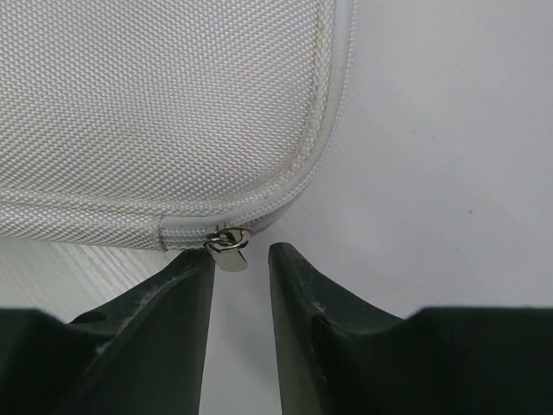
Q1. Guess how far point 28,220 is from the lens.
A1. It's about 107 millimetres away.

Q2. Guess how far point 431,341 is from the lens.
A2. It's about 38 millimetres away.

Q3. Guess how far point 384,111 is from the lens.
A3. It's about 210 millimetres away.

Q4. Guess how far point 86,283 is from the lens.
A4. It's about 188 millimetres away.

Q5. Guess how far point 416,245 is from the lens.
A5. It's about 208 millimetres away.

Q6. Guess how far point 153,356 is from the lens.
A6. It's about 69 millimetres away.

